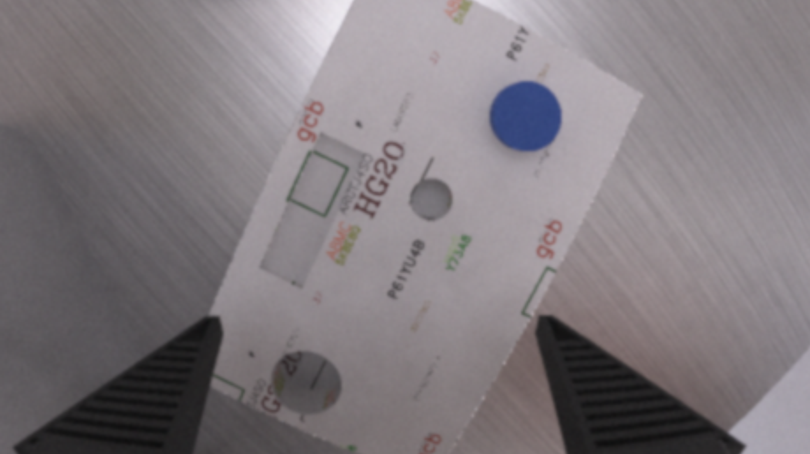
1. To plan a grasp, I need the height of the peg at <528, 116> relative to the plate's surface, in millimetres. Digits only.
7
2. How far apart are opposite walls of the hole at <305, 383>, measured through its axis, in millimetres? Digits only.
23
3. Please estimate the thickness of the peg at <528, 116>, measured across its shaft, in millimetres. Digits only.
20
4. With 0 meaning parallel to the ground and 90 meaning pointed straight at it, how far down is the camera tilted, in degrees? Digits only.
80
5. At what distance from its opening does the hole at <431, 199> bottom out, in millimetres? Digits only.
9
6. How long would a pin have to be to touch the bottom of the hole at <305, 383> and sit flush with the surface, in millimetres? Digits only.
20
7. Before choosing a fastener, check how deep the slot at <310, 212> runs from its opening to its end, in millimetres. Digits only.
4
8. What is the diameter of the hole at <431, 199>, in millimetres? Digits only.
13
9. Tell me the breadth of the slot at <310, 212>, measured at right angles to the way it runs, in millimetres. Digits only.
15
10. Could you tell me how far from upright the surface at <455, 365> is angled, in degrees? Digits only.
90
